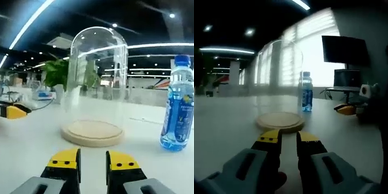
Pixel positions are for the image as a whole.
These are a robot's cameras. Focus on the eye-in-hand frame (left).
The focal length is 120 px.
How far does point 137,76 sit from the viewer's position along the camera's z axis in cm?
489.2

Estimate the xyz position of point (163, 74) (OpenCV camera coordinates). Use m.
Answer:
(2.904, -0.942, 4.591)

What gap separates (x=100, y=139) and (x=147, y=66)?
519.2 cm

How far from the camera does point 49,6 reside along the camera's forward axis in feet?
7.067

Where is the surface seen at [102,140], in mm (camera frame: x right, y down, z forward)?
(12, 92, 239)

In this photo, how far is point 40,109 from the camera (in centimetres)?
54.6

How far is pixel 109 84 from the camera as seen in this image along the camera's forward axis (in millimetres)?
279

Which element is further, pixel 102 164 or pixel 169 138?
pixel 169 138

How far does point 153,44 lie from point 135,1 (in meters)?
1.859

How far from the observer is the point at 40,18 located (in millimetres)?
2624

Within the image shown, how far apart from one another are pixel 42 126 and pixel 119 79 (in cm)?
25.4

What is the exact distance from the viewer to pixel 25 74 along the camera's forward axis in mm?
4568

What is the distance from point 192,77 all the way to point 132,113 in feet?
1.483

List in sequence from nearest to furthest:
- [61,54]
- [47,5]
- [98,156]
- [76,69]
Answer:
[98,156] → [76,69] → [47,5] → [61,54]

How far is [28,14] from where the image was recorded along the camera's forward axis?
7.476ft

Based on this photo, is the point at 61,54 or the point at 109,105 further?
the point at 61,54

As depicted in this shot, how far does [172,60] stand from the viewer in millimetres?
4176

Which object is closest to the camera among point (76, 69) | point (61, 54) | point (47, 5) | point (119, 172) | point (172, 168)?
point (119, 172)

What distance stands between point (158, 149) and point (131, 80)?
497.7cm

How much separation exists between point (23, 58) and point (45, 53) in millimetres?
1082

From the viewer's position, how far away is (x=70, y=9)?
2.374 metres

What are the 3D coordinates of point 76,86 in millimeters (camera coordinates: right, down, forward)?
(-48, -27, 286)

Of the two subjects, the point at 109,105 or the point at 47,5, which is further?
the point at 47,5
